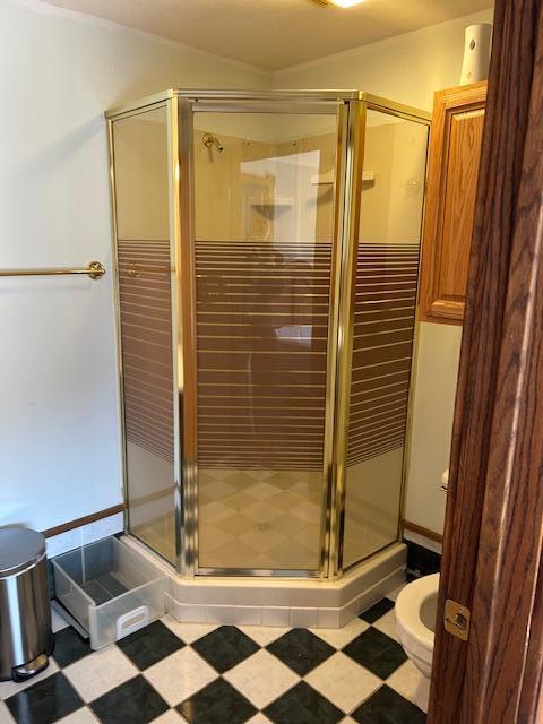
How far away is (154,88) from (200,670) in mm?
2432

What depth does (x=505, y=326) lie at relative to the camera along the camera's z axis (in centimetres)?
62

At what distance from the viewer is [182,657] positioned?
2.06 metres

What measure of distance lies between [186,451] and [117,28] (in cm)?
179

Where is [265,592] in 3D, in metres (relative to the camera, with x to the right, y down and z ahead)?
(-0.03, 0.96, 2.23)

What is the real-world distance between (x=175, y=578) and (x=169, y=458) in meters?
0.51

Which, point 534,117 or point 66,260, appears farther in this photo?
point 66,260

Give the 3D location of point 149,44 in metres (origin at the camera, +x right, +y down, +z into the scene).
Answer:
(-0.53, -1.40, 2.35)

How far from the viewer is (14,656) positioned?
193 centimetres

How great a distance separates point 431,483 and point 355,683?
900 millimetres

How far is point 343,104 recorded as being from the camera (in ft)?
6.34

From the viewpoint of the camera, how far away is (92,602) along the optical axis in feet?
6.89

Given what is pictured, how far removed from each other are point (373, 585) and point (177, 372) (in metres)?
1.30

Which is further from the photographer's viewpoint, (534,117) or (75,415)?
(75,415)

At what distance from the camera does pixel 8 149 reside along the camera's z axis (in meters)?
2.02

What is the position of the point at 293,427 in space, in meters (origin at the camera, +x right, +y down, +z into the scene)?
(0.09, 0.27, 2.22)

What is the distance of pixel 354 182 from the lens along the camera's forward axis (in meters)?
1.99

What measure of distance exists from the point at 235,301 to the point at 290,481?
804 millimetres

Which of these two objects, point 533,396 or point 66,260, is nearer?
point 533,396

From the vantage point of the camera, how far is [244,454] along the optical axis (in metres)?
2.26

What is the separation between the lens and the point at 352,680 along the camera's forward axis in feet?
6.48
